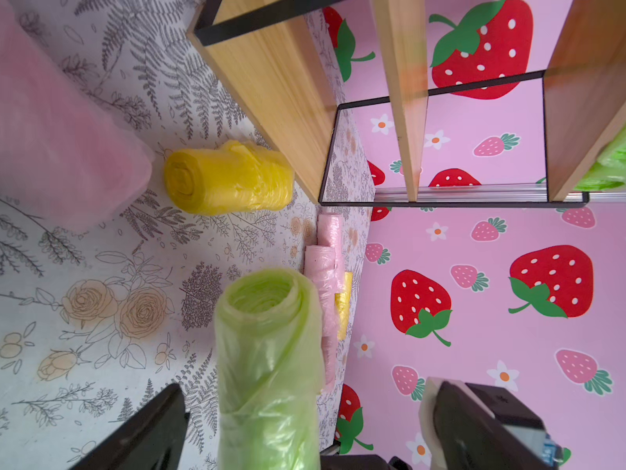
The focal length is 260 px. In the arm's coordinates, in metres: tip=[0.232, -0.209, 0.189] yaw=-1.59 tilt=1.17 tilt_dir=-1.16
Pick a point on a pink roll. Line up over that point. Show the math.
Pink roll: at (53, 152)
Spot straight below the gripper: (68, 318)
Error right in the picture ≈ -0.022 m
Error up in the picture ≈ 0.089 m
Picture right, in the arm's axes = (cos(yaw), sin(yaw)) = (cos(-1.59), sin(-1.59)) = (-0.019, -1.000)
Picture up, in the arm's axes = (-sin(yaw), cos(yaw)) = (1.000, -0.019)
Move = error right * picture right + error up * picture up = -0.022 * (-0.019, -1.000) + 0.089 * (1.000, -0.019) = (0.089, 0.020) m
New position = tip + move = (0.232, -0.209) + (0.089, 0.020) = (0.321, -0.189) m
Length of the move = sqrt(0.089^2 + 0.020^2) = 0.091 m
Lined up already (within 0.02 m)? 0.091 >= 0.02, so no
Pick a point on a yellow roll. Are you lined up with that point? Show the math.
Yellow roll: at (240, 177)
Spot straight below the gripper: (68, 318)
Error right in the picture ≈ 0.108 m
Error up in the picture ≈ 0.097 m
Picture right, in the arm's axes = (cos(yaw), sin(yaw)) = (cos(-1.59), sin(-1.59)) = (-0.019, -1.000)
Picture up, in the arm's axes = (-sin(yaw), cos(yaw)) = (1.000, -0.019)
Move = error right * picture right + error up * picture up = 0.108 * (-0.019, -1.000) + 0.097 * (1.000, -0.019) = (0.095, -0.110) m
New position = tip + move = (0.232, -0.209) + (0.095, -0.110) = (0.327, -0.319) m
Length of the move = sqrt(0.095^2 + (-0.110)^2) = 0.145 m
Lined up (within 0.02 m)? 0.145 >= 0.02, so no
